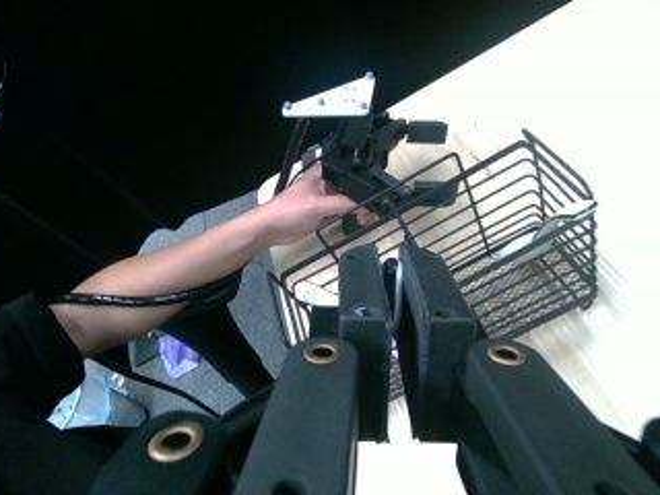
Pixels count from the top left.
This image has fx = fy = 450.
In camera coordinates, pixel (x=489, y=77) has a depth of 551 mm.
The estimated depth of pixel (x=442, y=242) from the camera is 445 mm.
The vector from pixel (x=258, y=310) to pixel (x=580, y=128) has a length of 1095 mm.
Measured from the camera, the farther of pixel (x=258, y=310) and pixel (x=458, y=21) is pixel (x=258, y=310).
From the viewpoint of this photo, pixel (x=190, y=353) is 1391 mm away.
